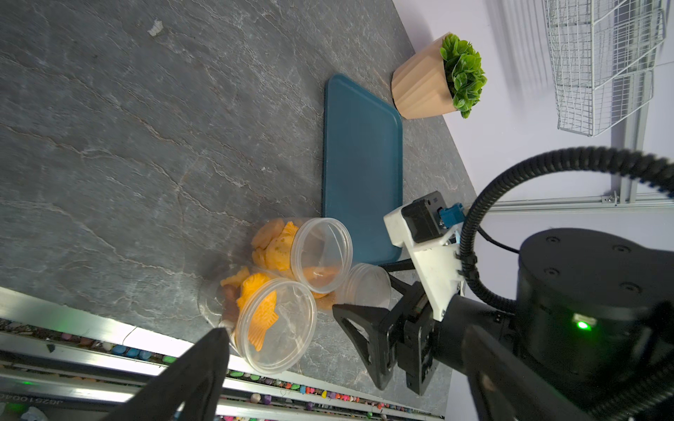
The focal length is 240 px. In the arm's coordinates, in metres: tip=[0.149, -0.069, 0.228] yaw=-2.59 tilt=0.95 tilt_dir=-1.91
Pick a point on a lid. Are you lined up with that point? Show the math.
Lid: at (328, 269)
Going straight down, the gripper lands at: (188, 272)
Error right in the picture ≈ 0.081 m
Error up in the picture ≈ 0.005 m
Picture right, in the arm's axes = (cos(yaw), sin(yaw)) = (cos(-2.59), sin(-2.59)) = (-0.852, -0.524)
Picture up, in the arm's axes = (-sin(yaw), cos(yaw)) = (0.524, -0.852)
Move = error right × picture right + error up × picture up = 0.081 × (-0.852, -0.524) + 0.005 × (0.524, -0.852) = (-0.066, -0.047) m
New position = tip + move = (0.149, -0.069) + (-0.066, -0.047) = (0.083, -0.116) m
Length of the move = √((-0.066)² + (-0.047)²) = 0.081 m
Lined up (within 0.02 m)? 0.081 ≥ 0.02, so no
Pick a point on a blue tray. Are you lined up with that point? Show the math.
Blue tray: at (363, 125)
Going straight down, the gripper lands at: (188, 272)
Error right in the picture ≈ 0.270 m
Error up in the picture ≈ 0.216 m
Picture right, in the arm's axes = (cos(yaw), sin(yaw)) = (cos(-2.59), sin(-2.59)) = (-0.852, -0.524)
Picture up, in the arm's axes = (-sin(yaw), cos(yaw)) = (0.524, -0.852)
Move = error right × picture right + error up × picture up = 0.270 × (-0.852, -0.524) + 0.216 × (0.524, -0.852) = (-0.117, -0.326) m
New position = tip + move = (0.149, -0.069) + (-0.117, -0.326) = (0.032, -0.395) m
Length of the move = √((-0.117)² + (-0.326)²) = 0.346 m
Lined up (within 0.02 m)? 0.346 ≥ 0.02, so no
